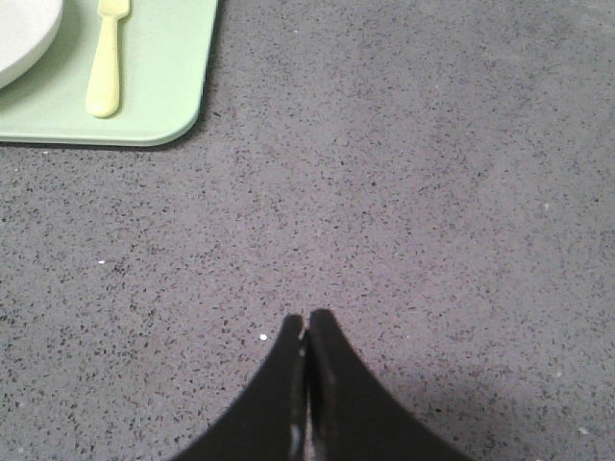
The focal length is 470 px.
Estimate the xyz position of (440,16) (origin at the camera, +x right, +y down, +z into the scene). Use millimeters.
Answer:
(117, -174, 410)

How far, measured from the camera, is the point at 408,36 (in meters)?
0.395

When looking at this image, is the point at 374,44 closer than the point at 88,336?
No

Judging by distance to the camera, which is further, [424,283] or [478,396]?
[424,283]

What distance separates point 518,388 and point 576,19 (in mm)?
336

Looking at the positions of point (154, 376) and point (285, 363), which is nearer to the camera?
point (285, 363)

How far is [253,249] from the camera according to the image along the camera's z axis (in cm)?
28.3

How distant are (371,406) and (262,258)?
8.23 inches

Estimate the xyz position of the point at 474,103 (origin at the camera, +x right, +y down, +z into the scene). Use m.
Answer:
(0.127, -0.087, 0.356)

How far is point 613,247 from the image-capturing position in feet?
0.960

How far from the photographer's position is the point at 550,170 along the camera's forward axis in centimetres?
32.4

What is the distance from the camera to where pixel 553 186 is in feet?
1.037

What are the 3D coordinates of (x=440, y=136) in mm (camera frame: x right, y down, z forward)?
(96, -58, 336)

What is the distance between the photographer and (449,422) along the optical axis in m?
0.236

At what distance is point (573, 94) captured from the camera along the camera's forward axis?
36.4 centimetres

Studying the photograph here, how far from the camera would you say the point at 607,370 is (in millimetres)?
252

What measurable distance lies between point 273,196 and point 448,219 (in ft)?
0.367

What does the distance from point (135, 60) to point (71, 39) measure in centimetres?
5.7

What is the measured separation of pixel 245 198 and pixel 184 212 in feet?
0.127

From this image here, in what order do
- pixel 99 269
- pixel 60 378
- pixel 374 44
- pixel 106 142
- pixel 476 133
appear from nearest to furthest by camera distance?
pixel 60 378
pixel 99 269
pixel 106 142
pixel 476 133
pixel 374 44

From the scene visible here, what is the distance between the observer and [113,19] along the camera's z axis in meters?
0.388

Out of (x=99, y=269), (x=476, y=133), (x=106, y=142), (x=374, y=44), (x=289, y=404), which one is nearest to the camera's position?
(x=289, y=404)

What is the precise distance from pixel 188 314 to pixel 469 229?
0.176 metres
